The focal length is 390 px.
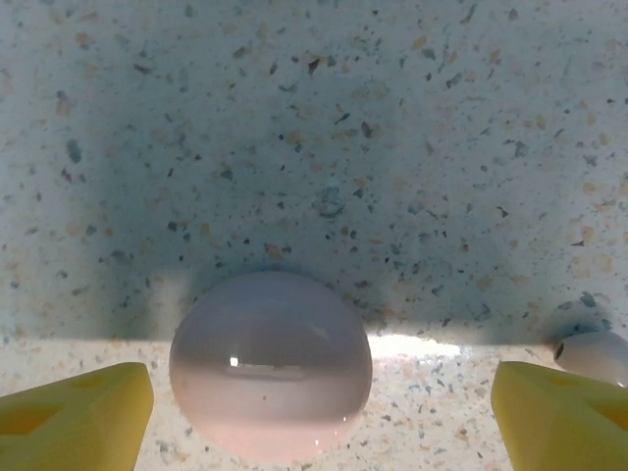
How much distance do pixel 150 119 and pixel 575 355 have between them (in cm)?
12.0

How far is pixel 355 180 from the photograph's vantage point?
3.67 inches

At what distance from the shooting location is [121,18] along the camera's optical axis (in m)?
0.085

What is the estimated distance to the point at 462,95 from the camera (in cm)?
8.7

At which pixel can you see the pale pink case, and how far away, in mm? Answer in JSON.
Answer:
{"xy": [270, 363], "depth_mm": 85}

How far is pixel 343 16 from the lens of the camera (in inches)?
3.30

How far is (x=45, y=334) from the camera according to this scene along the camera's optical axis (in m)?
0.108

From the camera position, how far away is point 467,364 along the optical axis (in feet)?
0.348

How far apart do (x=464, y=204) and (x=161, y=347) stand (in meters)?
0.090

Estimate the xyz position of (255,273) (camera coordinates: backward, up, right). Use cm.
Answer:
(-9.5, -0.8, -1.5)

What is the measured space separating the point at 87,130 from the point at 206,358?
62mm

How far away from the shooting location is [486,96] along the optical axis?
87 mm

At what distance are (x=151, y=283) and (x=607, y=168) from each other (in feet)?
0.386

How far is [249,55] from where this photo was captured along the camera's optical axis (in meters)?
0.087

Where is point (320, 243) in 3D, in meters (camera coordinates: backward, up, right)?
(-0.098, -0.001, 0.001)
